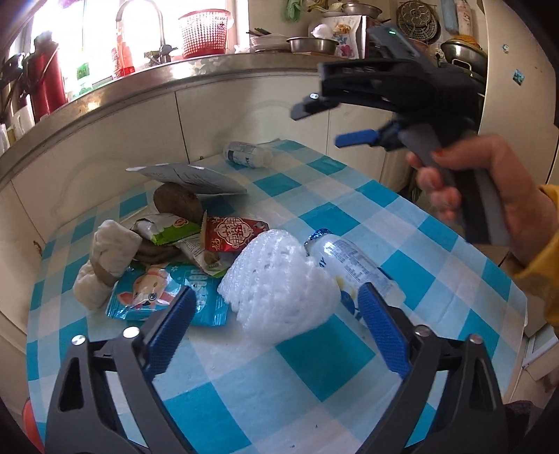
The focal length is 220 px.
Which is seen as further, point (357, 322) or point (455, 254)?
point (455, 254)

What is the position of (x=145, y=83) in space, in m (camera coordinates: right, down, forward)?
(-0.220, -0.244, 0.248)

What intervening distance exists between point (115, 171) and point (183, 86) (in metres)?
0.21

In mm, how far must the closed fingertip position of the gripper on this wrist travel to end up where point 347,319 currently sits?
75

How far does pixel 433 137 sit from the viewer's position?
0.12 meters

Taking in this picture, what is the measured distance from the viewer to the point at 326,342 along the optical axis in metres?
0.14

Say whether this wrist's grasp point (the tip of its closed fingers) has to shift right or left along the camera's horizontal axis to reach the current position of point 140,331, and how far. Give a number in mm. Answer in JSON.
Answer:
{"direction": "left", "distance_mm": 54}

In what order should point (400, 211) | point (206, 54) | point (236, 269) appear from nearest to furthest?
point (236, 269)
point (400, 211)
point (206, 54)

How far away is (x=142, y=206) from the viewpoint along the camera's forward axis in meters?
0.30

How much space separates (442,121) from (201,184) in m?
0.23

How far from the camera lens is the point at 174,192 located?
8.30 inches

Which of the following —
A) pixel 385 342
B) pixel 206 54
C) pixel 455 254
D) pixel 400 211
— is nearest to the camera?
pixel 385 342

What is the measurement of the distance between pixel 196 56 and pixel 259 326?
0.94 meters

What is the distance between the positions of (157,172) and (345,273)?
19.5cm

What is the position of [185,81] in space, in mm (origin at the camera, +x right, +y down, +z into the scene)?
(-165, -268, 296)

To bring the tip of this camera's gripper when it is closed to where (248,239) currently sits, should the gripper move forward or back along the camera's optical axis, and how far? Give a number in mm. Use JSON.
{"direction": "forward", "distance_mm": 68}

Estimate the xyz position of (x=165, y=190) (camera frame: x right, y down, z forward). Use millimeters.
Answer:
(-127, -43, 218)

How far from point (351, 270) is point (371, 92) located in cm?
13.3

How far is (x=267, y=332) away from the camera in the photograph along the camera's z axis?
0.11m

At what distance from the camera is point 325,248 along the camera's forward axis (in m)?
0.17

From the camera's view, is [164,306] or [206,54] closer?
[164,306]

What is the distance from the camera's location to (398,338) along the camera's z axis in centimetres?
6.4

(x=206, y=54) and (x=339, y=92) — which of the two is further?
(x=206, y=54)

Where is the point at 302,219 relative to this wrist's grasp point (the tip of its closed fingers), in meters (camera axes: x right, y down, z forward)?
(0.032, -0.046, 0.127)

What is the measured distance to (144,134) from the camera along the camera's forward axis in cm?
31.7

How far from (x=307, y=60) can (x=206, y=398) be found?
595mm

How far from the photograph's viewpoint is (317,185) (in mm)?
316
